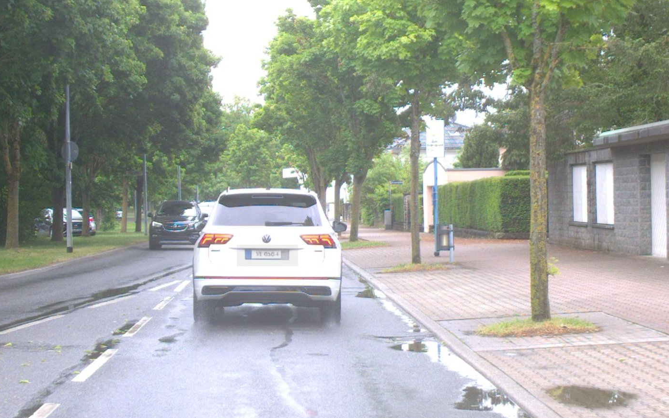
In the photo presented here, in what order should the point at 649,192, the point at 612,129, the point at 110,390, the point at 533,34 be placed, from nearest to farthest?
the point at 110,390, the point at 533,34, the point at 649,192, the point at 612,129

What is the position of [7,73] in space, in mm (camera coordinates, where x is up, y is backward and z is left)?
(3652, -44215, 8844)

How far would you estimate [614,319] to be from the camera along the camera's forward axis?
1920 centimetres

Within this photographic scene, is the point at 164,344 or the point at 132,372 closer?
the point at 132,372

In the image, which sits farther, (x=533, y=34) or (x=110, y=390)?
(x=533, y=34)

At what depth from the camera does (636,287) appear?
80.1ft

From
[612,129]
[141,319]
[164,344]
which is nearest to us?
[164,344]

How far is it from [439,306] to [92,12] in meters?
15.8

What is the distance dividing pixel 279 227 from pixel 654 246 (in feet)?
52.7

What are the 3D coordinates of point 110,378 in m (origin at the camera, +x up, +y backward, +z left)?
(-1.39, -13.47, 1.85)

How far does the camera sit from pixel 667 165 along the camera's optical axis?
33.3 m

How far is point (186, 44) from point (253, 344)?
4148cm

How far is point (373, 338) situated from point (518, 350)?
7.66 feet

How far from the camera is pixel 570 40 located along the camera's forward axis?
58.6 ft

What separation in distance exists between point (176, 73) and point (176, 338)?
42.3 m

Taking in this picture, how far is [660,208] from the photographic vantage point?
3337 cm

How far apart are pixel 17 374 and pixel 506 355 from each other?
4.53 metres

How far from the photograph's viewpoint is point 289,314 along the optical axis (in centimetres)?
1891

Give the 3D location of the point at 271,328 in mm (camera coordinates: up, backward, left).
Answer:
(-1383, -19140, 730)

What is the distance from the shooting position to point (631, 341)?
54.4 feet

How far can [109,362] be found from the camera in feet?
49.5

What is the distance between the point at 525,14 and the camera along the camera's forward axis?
60.5ft

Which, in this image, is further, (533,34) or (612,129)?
(612,129)
